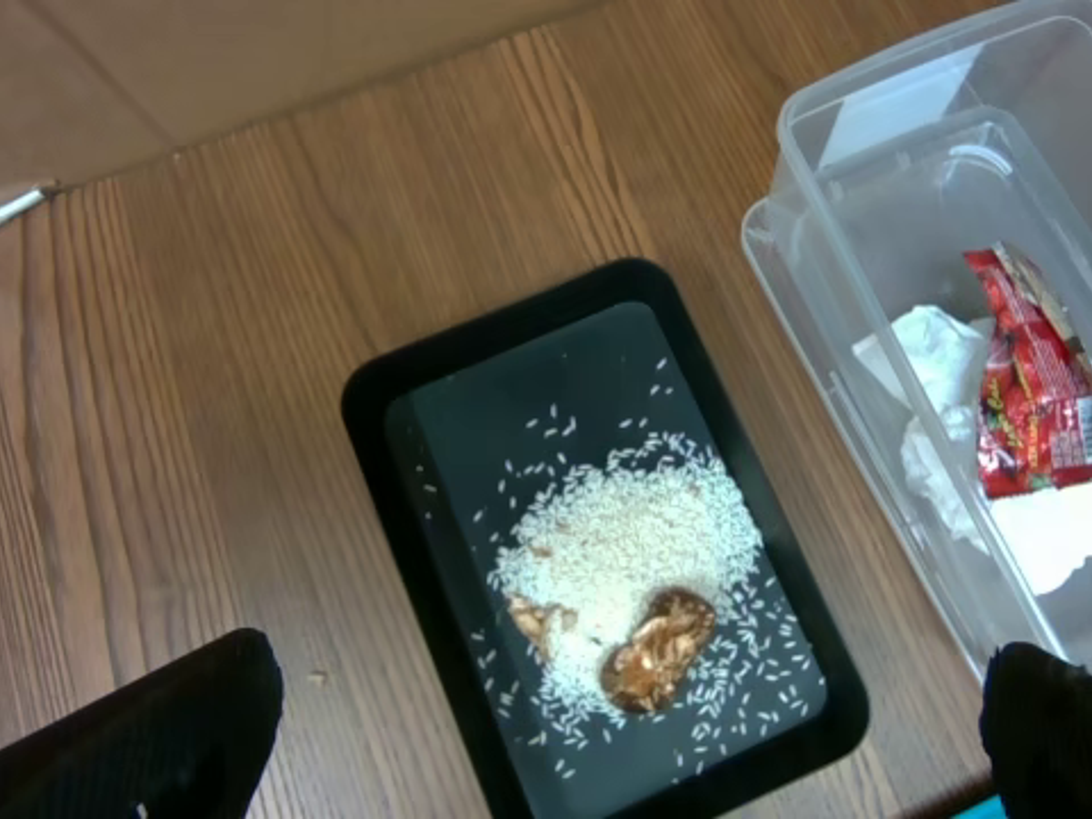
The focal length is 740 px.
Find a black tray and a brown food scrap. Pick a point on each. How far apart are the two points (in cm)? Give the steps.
Black tray: at (578, 349), depth ≈ 42.3 cm
Brown food scrap: at (649, 663), depth ≈ 38.1 cm
Difference in the image plane ≈ 17.0 cm
Depth difference = 42.3 − 38.1 = 4.2 cm
Distance = √(difference in the image plane² + depth difference²) = √(17.0² + 4.2²) = 17.5 cm
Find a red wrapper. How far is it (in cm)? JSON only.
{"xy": [1049, 433], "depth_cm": 35.9}
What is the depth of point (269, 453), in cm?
41.0
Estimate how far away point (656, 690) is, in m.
0.38
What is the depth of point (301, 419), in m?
0.41
